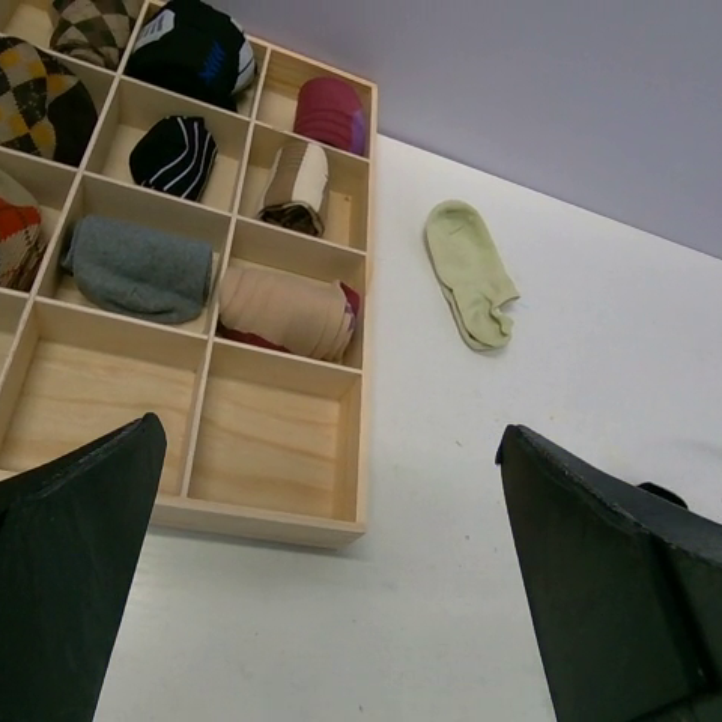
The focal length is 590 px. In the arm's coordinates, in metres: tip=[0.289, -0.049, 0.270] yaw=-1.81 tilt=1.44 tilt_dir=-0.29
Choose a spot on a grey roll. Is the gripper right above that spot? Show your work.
Grey roll: pixel (143, 266)
Going straight down, the gripper lands at: (182, 599)
Gap right in the image ≈ -0.066 m
Gap up in the image ≈ 0.205 m
Image right, in the arm's axes = (cos(yaw), sin(yaw)) = (cos(-1.81), sin(-1.81)) = (-0.237, -0.972)
Image up, in the arm's axes = (-sin(yaw), cos(yaw)) = (0.972, -0.237)
Move = gap right · image right + gap up · image up = -0.066 · (-0.237, -0.972) + 0.205 · (0.972, -0.237) = (0.215, 0.016) m
Goal = tip + move = (0.289, -0.049) + (0.215, 0.016) = (0.504, -0.033) m
Distance to move = √(0.215² + 0.016²) = 0.216 m
Lined up (within 0.02 m)? 0.216 ≥ 0.02, so no
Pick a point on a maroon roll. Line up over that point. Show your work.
Maroon roll: pixel (330, 113)
Going straight down, the gripper lands at: (182, 599)
Gap right in the image ≈ 0.055 m
Gap up in the image ≈ 0.404 m
Image right, in the arm's axes = (cos(yaw), sin(yaw)) = (cos(-1.81), sin(-1.81)) = (-0.237, -0.972)
Image up, in the arm's axes = (-sin(yaw), cos(yaw)) = (0.972, -0.237)
Move = gap right · image right + gap up · image up = 0.055 · (-0.237, -0.972) + 0.404 · (0.972, -0.237) = (0.380, -0.149) m
Goal = tip + move = (0.289, -0.049) + (0.380, -0.149) = (0.669, -0.198) m
Distance to move = √(0.380² + (-0.149)²) = 0.408 m
Already lined up (within 0.02 m)? 0.408 ≥ 0.02, so no
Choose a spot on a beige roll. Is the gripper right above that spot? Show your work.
Beige roll: pixel (285, 310)
Going straight down, the gripper lands at: (182, 599)
Gap right in the image ≈ 0.032 m
Gap up in the image ≈ 0.181 m
Image right, in the arm's axes = (cos(yaw), sin(yaw)) = (cos(-1.81), sin(-1.81)) = (-0.237, -0.972)
Image up, in the arm's axes = (-sin(yaw), cos(yaw)) = (0.972, -0.237)
Move = gap right · image right + gap up · image up = 0.032 · (-0.237, -0.972) + 0.181 · (0.972, -0.237) = (0.168, -0.074) m
Goal = tip + move = (0.289, -0.049) + (0.168, -0.074) = (0.457, -0.123) m
Distance to move = √(0.168² + (-0.074)²) = 0.184 m
Lined up (within 0.02 m)? 0.184 ≥ 0.02, so no
